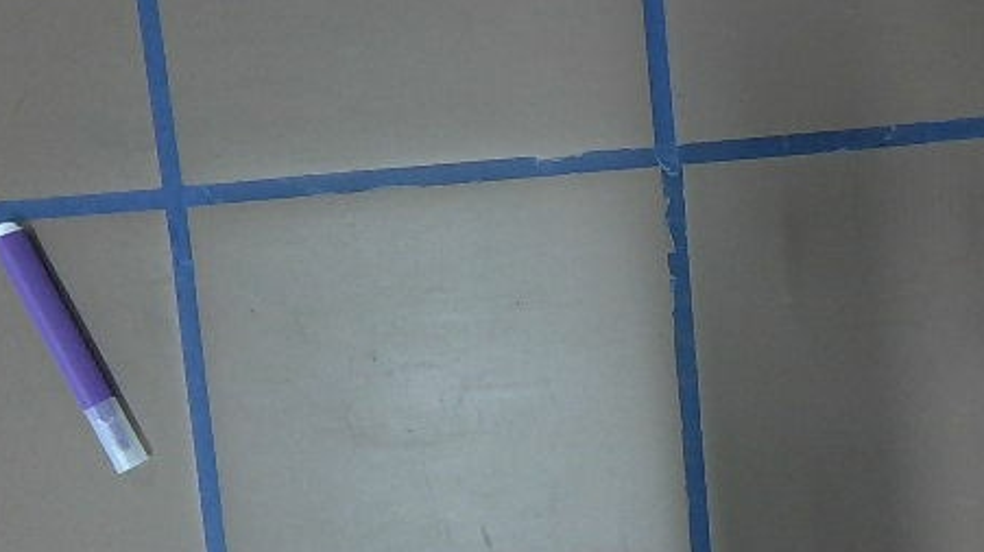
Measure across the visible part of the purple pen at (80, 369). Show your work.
Actual span ≈ 13.4 cm
Endpoints: (2, 224), (132, 467)
Span in pixels = √((132 − 2)² + (467 − 224)²) = 276 px
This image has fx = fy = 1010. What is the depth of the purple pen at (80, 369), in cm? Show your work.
Distance from the camera = focal length × actual span / span in pixels = 1010 × 13.4 / 276 = 49.0 cm
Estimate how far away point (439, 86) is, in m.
0.483
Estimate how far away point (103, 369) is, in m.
0.502
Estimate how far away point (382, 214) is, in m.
0.490
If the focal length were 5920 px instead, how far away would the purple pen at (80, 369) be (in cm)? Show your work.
Distance from the camera = focal length × actual span / span in pixels = 5920 × 13.4 / 276 = 287.4 cm
